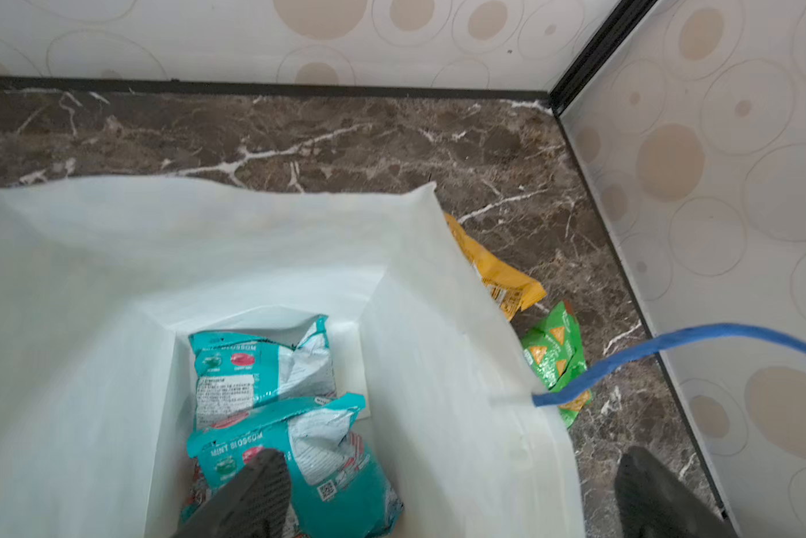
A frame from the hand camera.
Which of the teal packet near column 346, row 503 and the green packet near column 553, row 347 sits nearer to my fingertips?
teal packet

